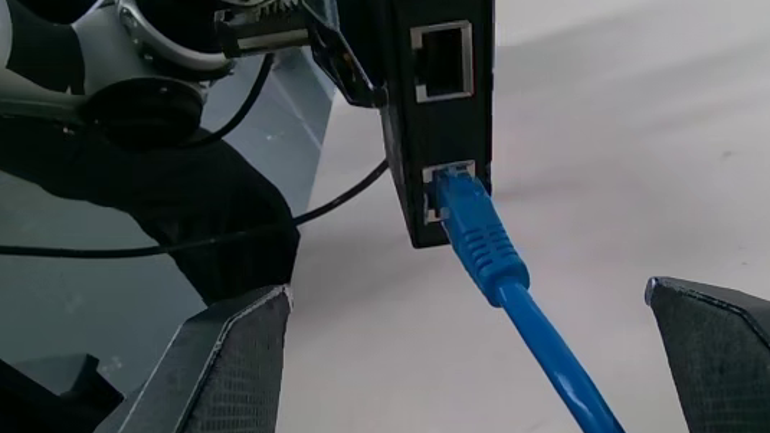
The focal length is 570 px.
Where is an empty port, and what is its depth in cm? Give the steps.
Pixel: (444, 59)
Opposite edges: (440, 25), (447, 98)
Size in the image = √((447 − 440)² + (98 − 25)²) = 73 px
Actual size ≈ 1.5 cm
Distance from the camera = focal length × actual size / size in the image = 570 × 1.5 / 73 = 11.7 cm
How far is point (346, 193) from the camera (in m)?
0.354
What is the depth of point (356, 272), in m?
0.305
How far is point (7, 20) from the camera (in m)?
0.257
